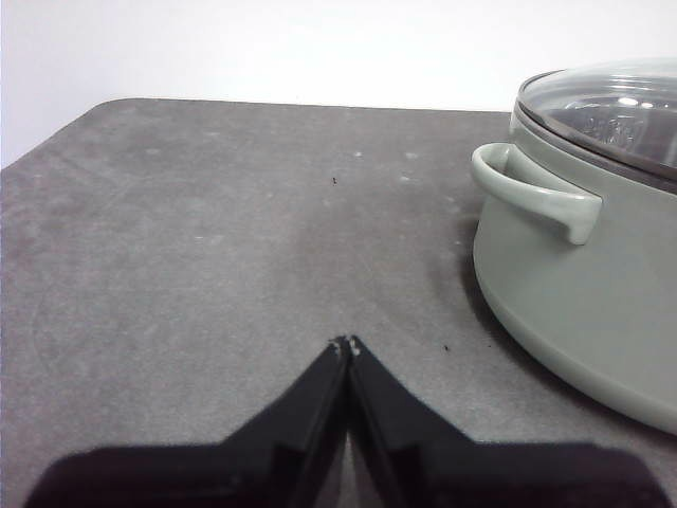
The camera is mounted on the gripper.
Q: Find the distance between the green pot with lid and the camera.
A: About 0.23 m.
